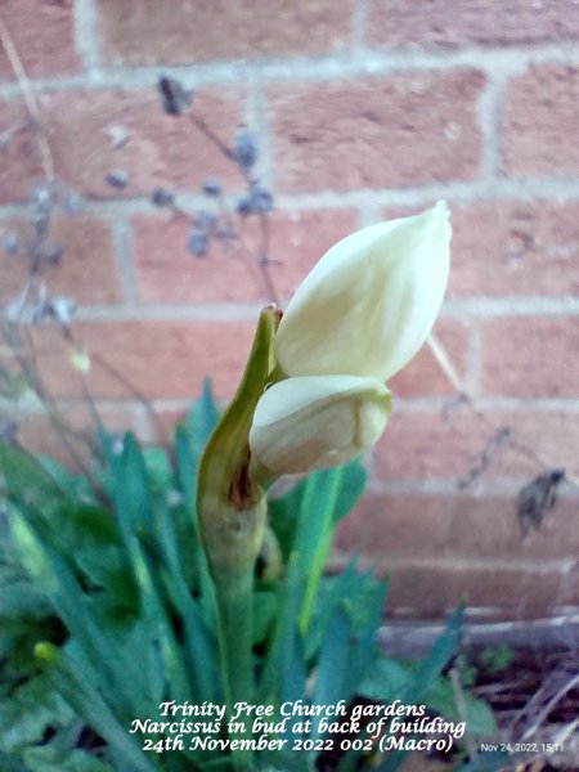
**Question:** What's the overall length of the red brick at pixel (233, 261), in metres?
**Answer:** 0.196 m

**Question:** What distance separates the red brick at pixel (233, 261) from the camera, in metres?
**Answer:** 0.948 m

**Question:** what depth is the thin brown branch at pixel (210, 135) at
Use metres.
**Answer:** 0.881 m

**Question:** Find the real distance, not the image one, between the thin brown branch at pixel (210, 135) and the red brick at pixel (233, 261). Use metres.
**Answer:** 0.119 m

